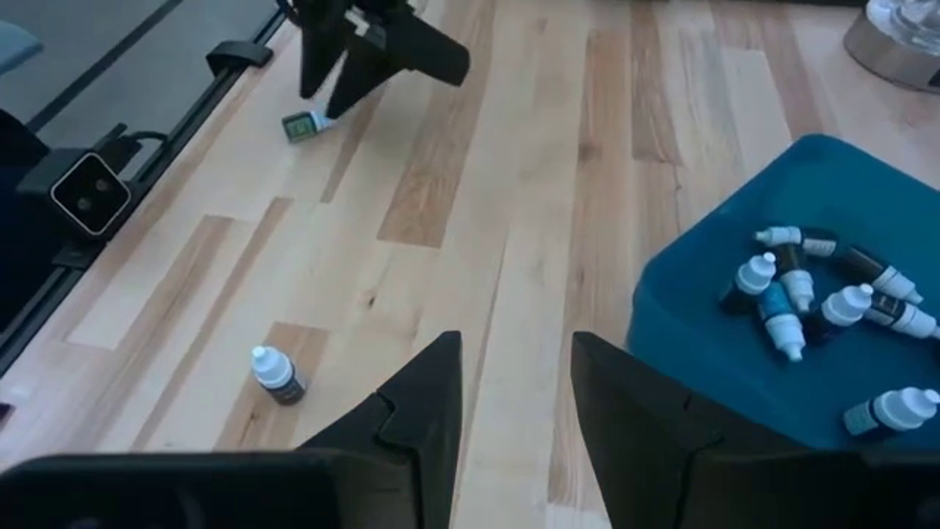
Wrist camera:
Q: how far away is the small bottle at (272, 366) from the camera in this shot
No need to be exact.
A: That's 24 cm.
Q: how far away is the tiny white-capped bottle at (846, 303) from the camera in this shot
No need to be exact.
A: That's 26 cm.
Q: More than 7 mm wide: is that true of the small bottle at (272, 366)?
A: Yes.
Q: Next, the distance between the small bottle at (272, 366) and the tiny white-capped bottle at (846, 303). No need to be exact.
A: Roughly 31 cm in a straight line.
